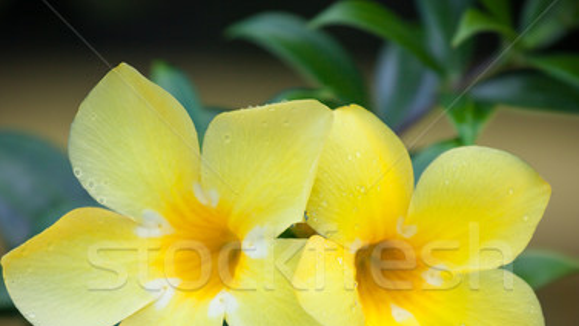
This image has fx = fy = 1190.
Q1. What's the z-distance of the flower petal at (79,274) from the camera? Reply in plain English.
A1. Looks like 28.8 cm.

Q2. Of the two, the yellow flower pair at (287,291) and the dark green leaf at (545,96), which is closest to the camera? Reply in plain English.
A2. Pretty sure it's the yellow flower pair.

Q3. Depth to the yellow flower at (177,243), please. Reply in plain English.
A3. Close to 29.9 cm.

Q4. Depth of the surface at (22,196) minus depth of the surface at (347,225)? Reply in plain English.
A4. by 12.5 cm

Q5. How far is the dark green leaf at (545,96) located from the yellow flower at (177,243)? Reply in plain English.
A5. Roughly 14.0 cm in a straight line.

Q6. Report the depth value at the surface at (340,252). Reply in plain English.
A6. Around 28.1 cm.

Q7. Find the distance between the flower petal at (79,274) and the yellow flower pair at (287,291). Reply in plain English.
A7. Looks like 5.3 cm.

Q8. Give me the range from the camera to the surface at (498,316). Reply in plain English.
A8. 28.7 cm or so.

